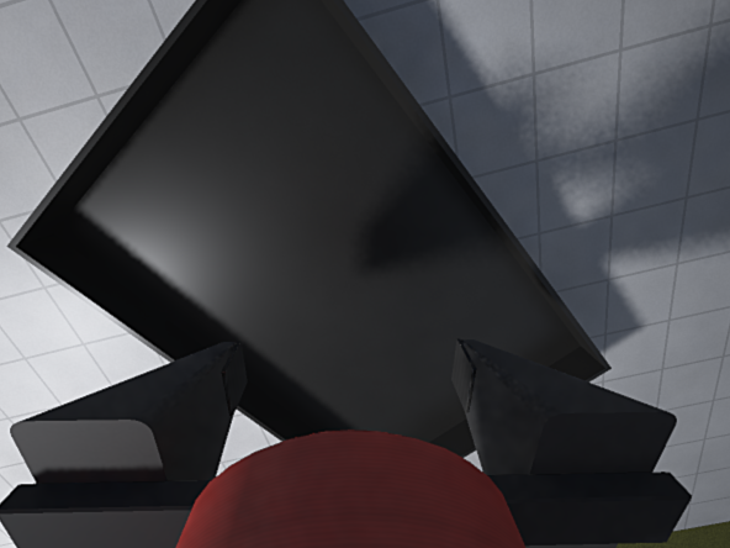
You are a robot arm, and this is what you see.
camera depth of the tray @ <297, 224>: 14.2 cm.
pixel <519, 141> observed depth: 13.8 cm.
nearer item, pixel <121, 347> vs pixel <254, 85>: Pixel <254, 85>.
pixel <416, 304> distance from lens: 16.1 cm.
